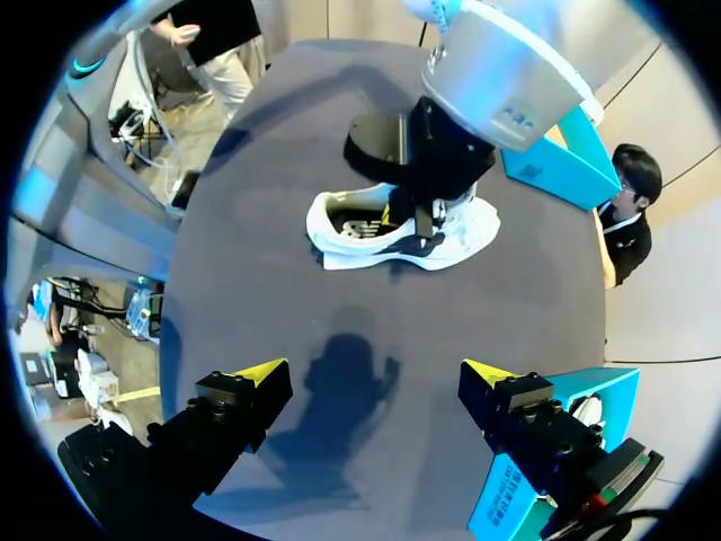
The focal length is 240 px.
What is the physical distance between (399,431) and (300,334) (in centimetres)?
21.3

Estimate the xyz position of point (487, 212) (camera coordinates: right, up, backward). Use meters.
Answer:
(0.170, 0.099, -0.325)

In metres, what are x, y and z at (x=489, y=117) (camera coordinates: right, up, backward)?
(0.064, 0.089, -0.100)

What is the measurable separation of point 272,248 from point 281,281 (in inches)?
2.20

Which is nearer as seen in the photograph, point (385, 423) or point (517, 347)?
point (385, 423)

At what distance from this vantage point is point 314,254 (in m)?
0.352

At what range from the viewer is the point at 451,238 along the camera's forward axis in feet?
1.036

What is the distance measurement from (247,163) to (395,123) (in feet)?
1.137

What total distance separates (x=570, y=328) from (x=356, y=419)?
45.1 centimetres

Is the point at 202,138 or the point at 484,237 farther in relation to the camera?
the point at 202,138

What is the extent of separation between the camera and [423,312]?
1.140ft

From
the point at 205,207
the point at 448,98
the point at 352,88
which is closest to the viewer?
the point at 448,98

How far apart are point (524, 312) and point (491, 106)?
370mm

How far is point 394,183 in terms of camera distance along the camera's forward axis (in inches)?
7.43

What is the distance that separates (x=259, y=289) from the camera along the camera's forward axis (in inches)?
13.16

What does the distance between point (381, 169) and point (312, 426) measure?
1.148 feet

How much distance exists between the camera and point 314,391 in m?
0.312

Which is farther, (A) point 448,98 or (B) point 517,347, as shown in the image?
(B) point 517,347

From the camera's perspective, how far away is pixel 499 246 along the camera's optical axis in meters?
0.381

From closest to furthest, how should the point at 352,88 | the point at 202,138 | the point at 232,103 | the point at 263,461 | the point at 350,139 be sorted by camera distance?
the point at 350,139 → the point at 263,461 → the point at 352,88 → the point at 232,103 → the point at 202,138

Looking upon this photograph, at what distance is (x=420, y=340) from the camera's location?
339 mm

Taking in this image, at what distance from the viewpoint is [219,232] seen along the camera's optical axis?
1.133 ft

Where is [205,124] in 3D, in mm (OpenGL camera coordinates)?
(-1394, 1252, -1259)
